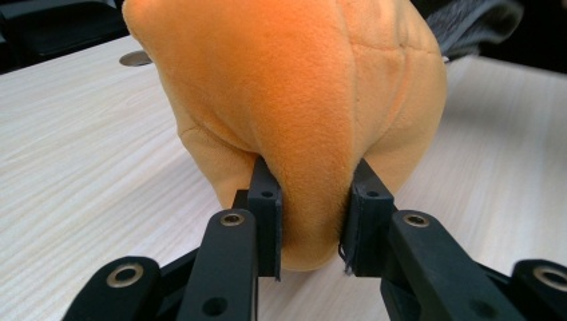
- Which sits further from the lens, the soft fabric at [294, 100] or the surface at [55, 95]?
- The surface at [55, 95].
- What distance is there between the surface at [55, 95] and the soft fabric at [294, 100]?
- 12.7 in.
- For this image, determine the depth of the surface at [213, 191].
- 7.7 in.
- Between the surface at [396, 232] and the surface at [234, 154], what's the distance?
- 2.4 in.
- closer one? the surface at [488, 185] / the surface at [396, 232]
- The surface at [396, 232].
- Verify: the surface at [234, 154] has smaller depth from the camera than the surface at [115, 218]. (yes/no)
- Yes.
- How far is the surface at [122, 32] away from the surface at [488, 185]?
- 49.1 in.
